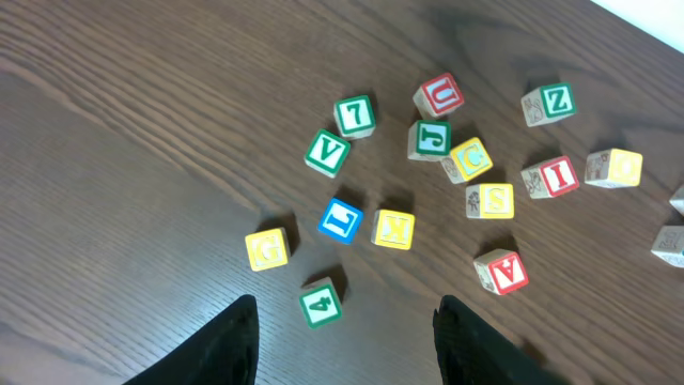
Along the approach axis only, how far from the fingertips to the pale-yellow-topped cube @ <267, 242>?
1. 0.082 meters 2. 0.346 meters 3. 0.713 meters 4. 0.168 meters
4
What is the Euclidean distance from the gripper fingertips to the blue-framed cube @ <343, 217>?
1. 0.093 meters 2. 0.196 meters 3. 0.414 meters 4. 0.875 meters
2
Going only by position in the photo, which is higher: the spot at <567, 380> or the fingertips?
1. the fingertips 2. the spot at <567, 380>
1
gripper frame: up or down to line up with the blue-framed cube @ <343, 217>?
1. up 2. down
2
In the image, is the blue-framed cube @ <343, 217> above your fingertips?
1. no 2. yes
2
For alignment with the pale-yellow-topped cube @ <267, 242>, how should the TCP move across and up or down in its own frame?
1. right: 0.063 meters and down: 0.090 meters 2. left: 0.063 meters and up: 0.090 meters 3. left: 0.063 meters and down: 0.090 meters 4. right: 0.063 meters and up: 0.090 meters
3
